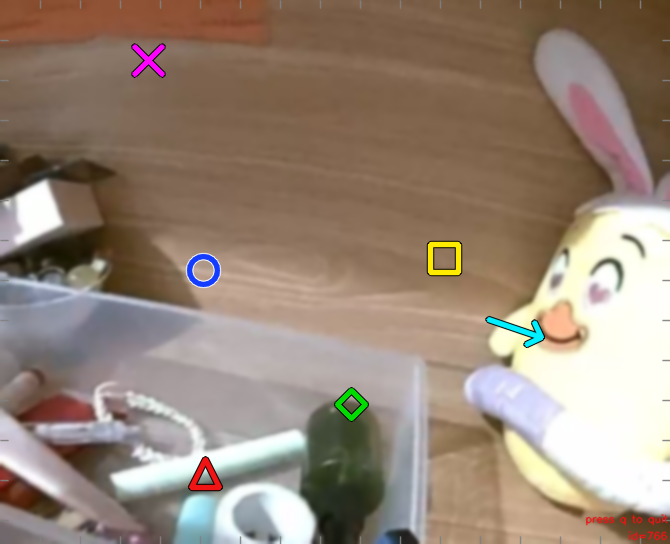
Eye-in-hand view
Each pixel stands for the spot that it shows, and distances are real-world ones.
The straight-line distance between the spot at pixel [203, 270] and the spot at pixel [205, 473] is 18cm.
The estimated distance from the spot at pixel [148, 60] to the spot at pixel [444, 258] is 24cm.
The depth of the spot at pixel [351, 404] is 30cm.
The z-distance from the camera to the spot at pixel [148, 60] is 36cm.
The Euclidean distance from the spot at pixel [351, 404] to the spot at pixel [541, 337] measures 12cm.
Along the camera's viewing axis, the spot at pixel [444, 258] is 41cm out.
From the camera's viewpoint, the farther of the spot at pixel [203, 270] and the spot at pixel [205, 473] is the spot at pixel [203, 270].
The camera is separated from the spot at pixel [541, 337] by 31cm.
